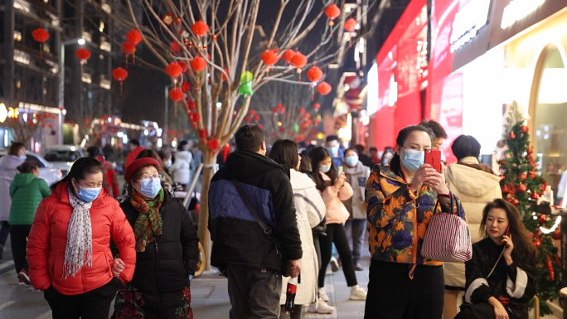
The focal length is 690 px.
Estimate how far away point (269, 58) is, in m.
9.891
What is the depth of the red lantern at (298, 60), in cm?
1048.0
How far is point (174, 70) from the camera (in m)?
9.961
